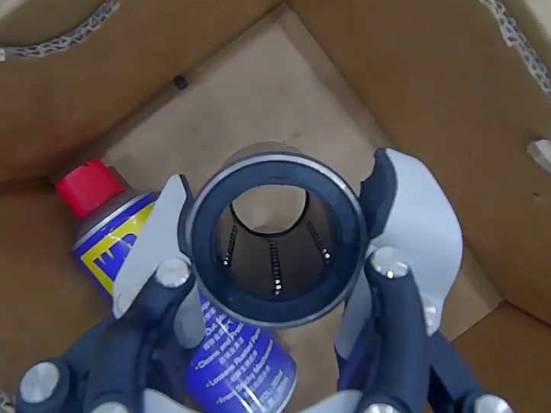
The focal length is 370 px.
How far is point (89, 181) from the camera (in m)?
0.223
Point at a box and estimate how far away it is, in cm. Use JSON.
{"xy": [419, 59], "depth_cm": 17.6}
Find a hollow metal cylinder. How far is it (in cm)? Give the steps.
Pixel: (275, 314)
Opposite edges: (235, 317), (317, 160)
Apparent span = √((317 - 235)² + (317 - 160)²) = 177 px
Actual span ≈ 5.1 cm
Depth = focal length × actual span / apparent span = 370 × 5.1 / 177 = 10.7 cm
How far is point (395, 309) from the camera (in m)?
0.073
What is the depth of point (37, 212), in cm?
22.5
